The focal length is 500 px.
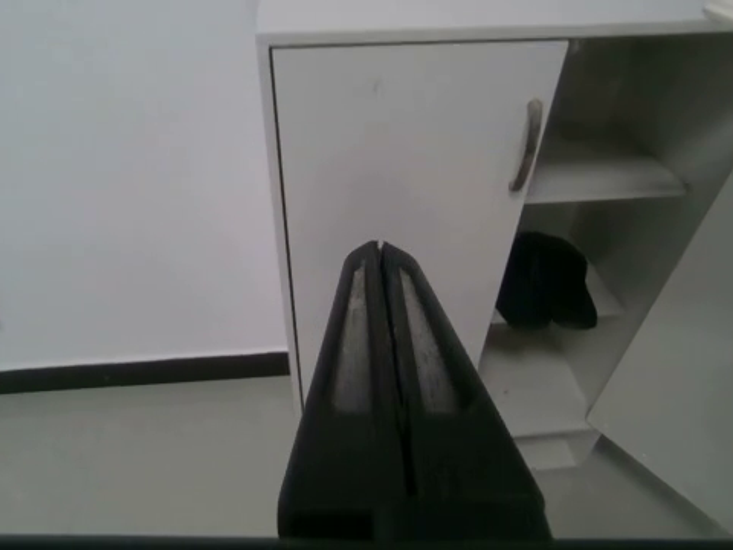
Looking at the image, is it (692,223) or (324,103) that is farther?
(692,223)

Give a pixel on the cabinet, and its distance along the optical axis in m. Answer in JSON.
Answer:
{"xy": [417, 168], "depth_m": 0.544}

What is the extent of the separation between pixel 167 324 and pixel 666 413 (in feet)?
3.192

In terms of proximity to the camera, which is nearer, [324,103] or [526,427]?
[324,103]

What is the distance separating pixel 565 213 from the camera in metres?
1.024

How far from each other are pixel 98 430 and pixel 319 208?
2.913 ft

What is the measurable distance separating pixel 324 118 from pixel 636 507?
1.041 metres

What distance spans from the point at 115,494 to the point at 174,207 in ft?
2.020

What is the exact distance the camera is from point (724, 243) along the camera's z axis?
0.676 metres

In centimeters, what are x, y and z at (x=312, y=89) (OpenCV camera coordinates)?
(-5.1, -17.3, 46.6)

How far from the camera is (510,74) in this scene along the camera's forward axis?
49.1cm

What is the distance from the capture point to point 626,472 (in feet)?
3.633

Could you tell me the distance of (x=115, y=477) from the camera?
102.8cm

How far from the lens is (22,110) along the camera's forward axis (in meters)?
0.750

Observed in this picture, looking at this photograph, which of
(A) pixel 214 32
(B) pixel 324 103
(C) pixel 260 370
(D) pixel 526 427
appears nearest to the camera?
(B) pixel 324 103

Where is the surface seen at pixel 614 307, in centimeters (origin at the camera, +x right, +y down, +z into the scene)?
(43.2, 5.8, 89.7)

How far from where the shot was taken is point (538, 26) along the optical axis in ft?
1.520

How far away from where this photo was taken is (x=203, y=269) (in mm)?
1000
